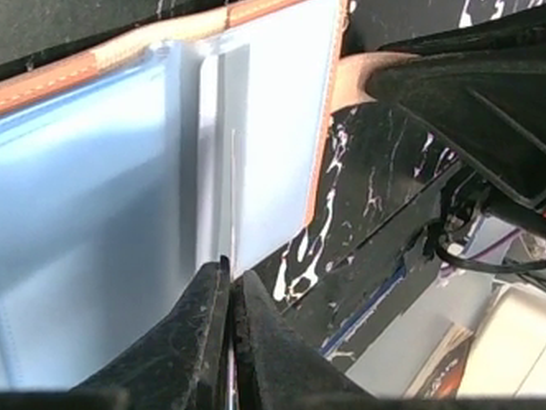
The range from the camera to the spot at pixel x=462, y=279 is 661 mm.
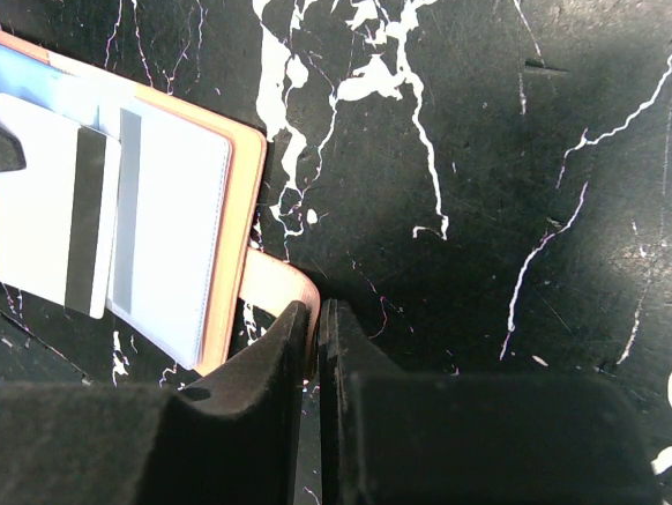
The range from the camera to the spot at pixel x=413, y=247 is 133 mm.
